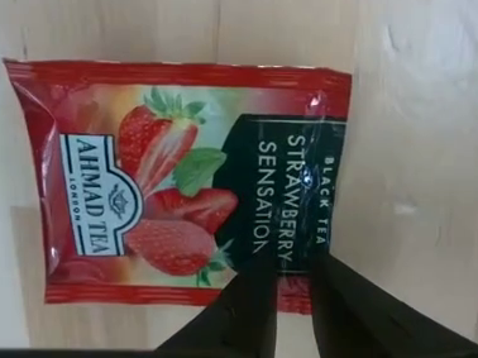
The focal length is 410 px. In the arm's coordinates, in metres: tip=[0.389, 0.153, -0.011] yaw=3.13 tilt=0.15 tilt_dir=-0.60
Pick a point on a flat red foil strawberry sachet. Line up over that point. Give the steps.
Flat red foil strawberry sachet: pixel (182, 179)
Where the gripper would land: (292, 263)
Offset right in the picture ≈ -0.023 m
Offset up in the picture ≈ 0.027 m
Picture right, in the arm's axes = (cos(yaw), sin(yaw)) = (cos(3.13), sin(3.13)) = (-1.000, 0.012)
Picture up, in the arm's axes = (-sin(yaw), cos(yaw)) = (-0.012, -1.000)
Move = offset right · picture right + offset up · picture up = -0.023 · (-1.000, 0.012) + 0.027 · (-0.012, -1.000) = (0.023, -0.027) m
Goal = tip + move = (0.389, 0.153) + (0.023, -0.027) = (0.412, 0.126) m
Length of the move = √(0.023² + (-0.027)²) = 0.035 m
Lined up already (within 0.02 m)? 0.035 ≥ 0.02, so no
